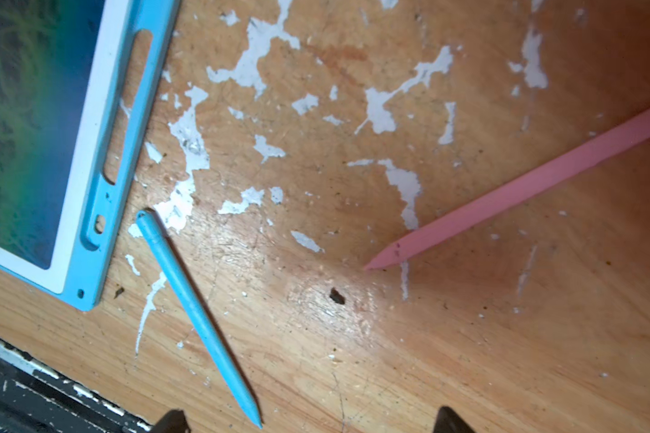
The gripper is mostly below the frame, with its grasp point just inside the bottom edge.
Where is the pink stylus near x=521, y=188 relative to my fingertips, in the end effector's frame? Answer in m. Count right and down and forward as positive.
0.081, -0.055, 0.056
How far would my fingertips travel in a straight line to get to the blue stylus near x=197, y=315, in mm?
79
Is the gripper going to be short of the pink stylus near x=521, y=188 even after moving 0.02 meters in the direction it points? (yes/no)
yes
